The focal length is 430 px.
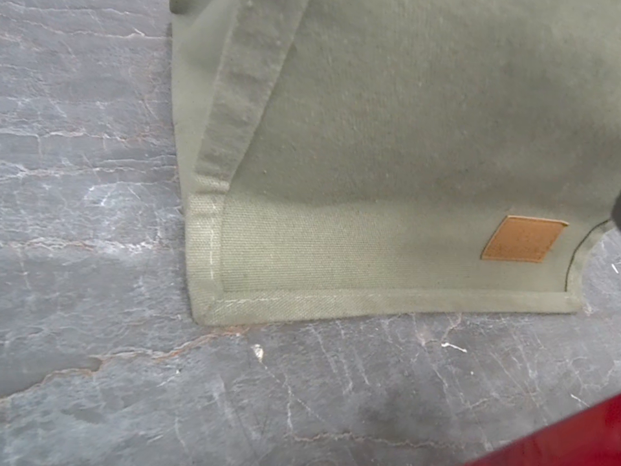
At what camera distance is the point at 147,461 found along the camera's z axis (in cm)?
14.1

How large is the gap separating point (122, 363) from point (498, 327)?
0.612 ft

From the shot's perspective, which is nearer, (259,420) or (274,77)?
(274,77)

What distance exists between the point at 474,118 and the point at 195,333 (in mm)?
125

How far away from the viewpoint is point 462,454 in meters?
0.176

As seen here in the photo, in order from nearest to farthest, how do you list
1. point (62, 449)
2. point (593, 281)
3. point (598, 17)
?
1. point (598, 17)
2. point (62, 449)
3. point (593, 281)

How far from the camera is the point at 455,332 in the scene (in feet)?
0.718

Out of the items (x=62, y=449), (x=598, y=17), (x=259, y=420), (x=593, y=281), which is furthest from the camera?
(x=593, y=281)

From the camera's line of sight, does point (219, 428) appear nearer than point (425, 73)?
No

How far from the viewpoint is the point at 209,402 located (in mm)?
158

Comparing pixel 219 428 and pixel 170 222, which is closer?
pixel 219 428

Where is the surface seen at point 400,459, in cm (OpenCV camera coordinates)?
(3.7, 8.6, 16.6)

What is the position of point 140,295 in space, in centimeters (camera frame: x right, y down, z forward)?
(-6.3, 2.4, 17.7)

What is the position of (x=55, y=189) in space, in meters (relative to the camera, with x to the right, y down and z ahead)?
(-0.100, -0.015, 0.195)

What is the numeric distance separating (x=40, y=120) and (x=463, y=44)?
0.186 meters

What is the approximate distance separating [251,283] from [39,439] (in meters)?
0.085

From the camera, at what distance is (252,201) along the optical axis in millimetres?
181

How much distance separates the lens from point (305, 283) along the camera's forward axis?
0.201 m

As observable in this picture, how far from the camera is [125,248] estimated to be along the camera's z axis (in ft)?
0.616

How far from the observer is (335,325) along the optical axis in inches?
7.74

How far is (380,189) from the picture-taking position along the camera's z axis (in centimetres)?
17.7

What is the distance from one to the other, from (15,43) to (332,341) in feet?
0.667

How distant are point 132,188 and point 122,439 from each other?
10.4cm
